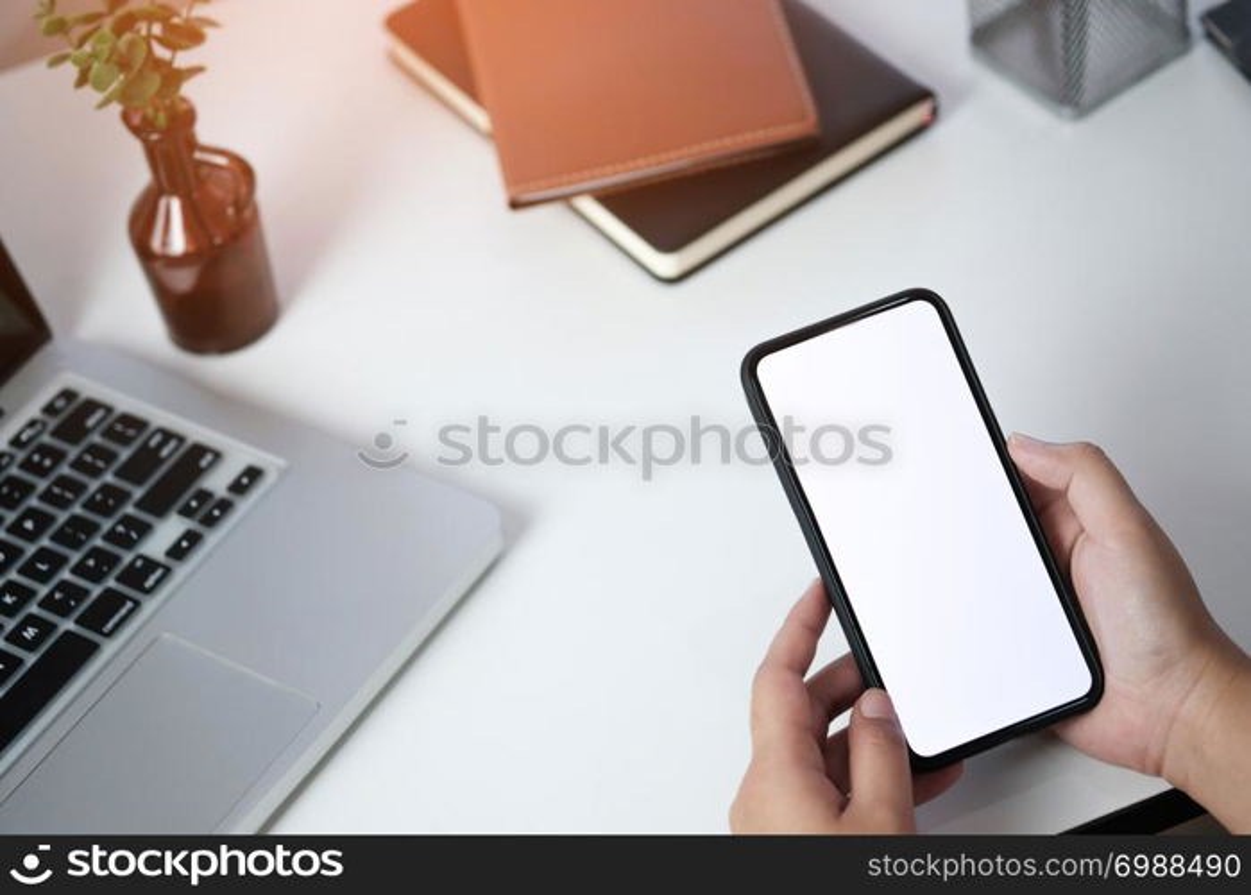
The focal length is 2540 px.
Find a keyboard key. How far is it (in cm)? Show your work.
Pixel: (178, 480)
Edges: (144, 511), (212, 448)
Span in the image = √((212 − 144)² + (511 − 448)²) = 93 px
Actual span ≈ 3.3 cm
Depth = focal length × actual span / span in the image = 2540 × 3.3 / 93 = 90.1 cm
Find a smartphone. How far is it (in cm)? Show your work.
Pixel: (922, 527)
Edges: (829, 323), (1015, 734)
Span in the image = √((1015 − 829)² + (734 − 323)²) = 451 px
Actual span ≈ 14.7 cm
Depth = focal length × actual span / span in the image = 2540 × 14.7 / 451 = 82.8 cm
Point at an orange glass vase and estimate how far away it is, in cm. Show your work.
Pixel: (201, 238)
Edges: (169, 113), (231, 349)
Span in the image = √((231 − 169)² + (349 − 113)²) = 244 px
Actual span ≈ 8.9 cm
Depth = focal length × actual span / span in the image = 2540 × 8.9 / 244 = 92.6 cm
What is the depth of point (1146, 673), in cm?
82.4
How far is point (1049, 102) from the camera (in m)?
1.01
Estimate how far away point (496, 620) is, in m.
0.88
